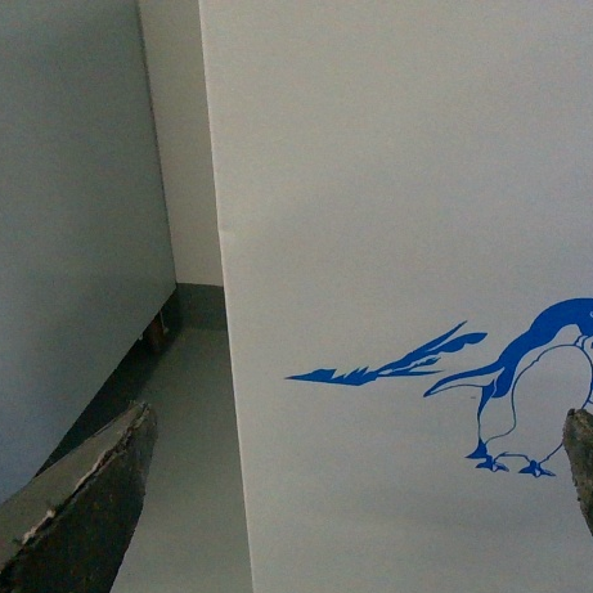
how much further forward from the jaw tips to the penguin seen at (x=547, y=386)
Roughly is fine. Answer: 16 cm
Should the hand be moved left or right to match up with the penguin seen at (x=547, y=386)? Answer: right
